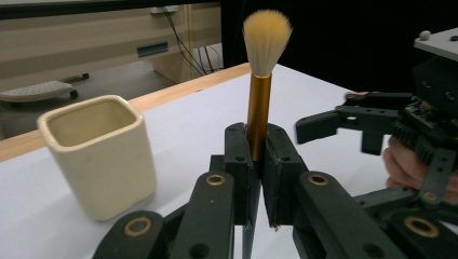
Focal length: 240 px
Judging from the image, the cup at (93, 131) is about 12.6 centimeters long.
Comparing the makeup brush at (268, 29) and the cup at (93, 131), the smaller distance from the camera belongs to the makeup brush.
